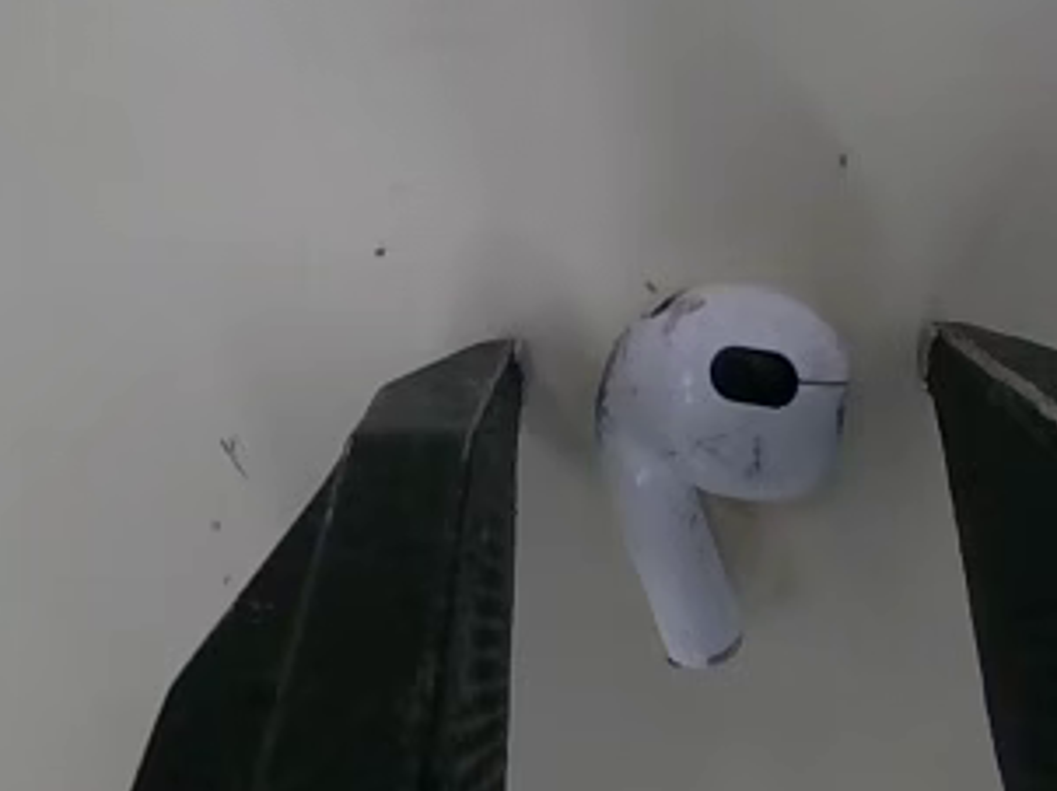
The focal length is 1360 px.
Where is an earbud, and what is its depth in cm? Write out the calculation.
Location: (719, 435)
Edges: (635, 573), (782, 294)
Size in the image = sqrt((782 - 635)^2 + (573 - 294)^2) = 315 px
True size: about 2.4 cm
Distance = focal length * true size / size in the image = 1360 * 2.4 / 315 = 10.4 cm
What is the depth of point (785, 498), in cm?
10.1
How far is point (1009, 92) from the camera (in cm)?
9.9
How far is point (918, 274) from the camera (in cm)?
10.1
